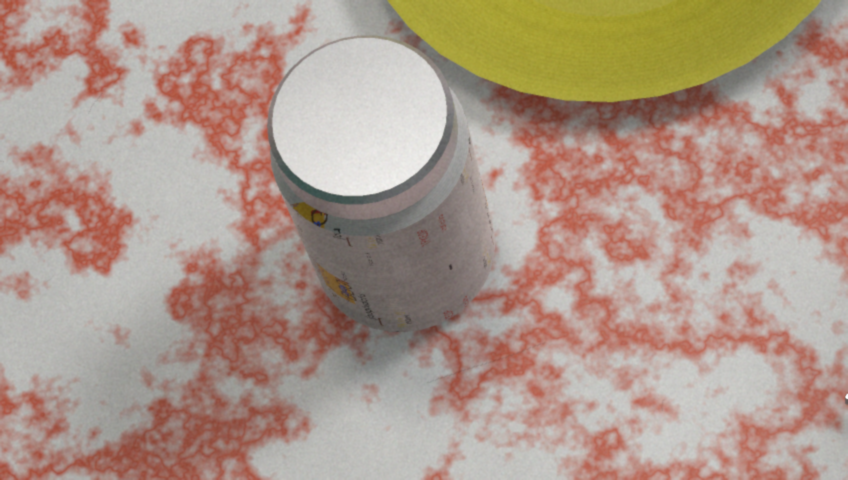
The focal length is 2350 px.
* **depth of the jar at (x=382, y=182) (cm):** 70.7
* **viewer distance to the spot at (x=683, y=301) (cm):** 79.4
* **the spot at (x=32, y=154) distance to camera (cm):** 85.0
* **camera depth of the spot at (x=514, y=144) (cm):** 82.6
* **the spot at (x=521, y=79) z-depth (cm):** 81.8
* **distance from camera to the spot at (x=846, y=185) (cm):** 80.4
* **sensor-to-spot at (x=474, y=172) distance (cm):** 74.7
